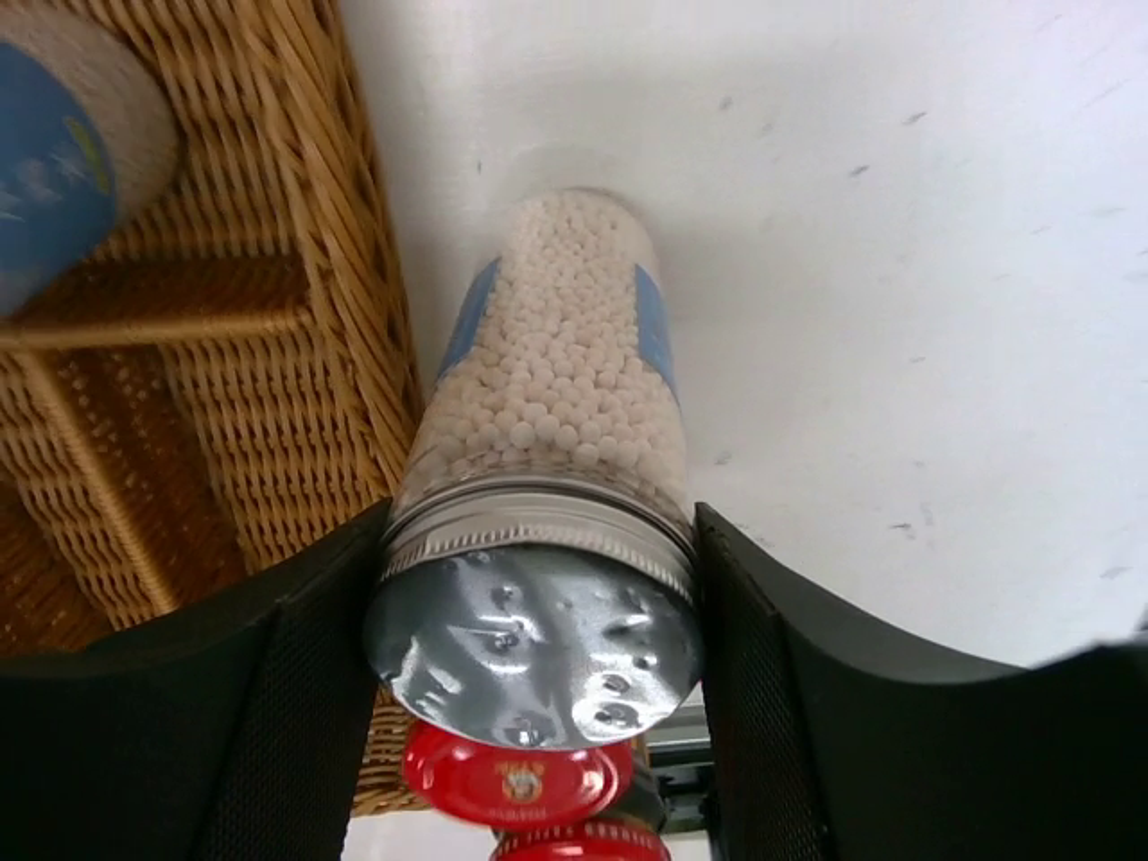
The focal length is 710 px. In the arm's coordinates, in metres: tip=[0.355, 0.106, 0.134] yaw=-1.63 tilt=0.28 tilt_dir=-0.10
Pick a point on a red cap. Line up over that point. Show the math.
Red cap: at (499, 788)
Going straight down, the gripper lands at: (544, 519)
Gap right in the image ≈ -0.014 m
Gap up in the image ≈ -0.098 m
Image right, in the arm's axes = (cos(yaw), sin(yaw)) = (cos(-1.63), sin(-1.63)) = (-0.059, -0.998)
Image up, in the arm's axes = (-sin(yaw), cos(yaw)) = (0.998, -0.059)
Move = gap right × image right + gap up × image up = -0.014 × (-0.059, -0.998) + (-0.098) × (0.998, -0.059) = (-0.097, 0.020) m
New position = tip + move = (0.355, 0.106) + (-0.097, 0.020) = (0.258, 0.126) m
Distance to move = √((-0.097)² + 0.020²) = 0.099 m
Lined up before moving (within 0.02 m)? 0.099 ≥ 0.02, so no
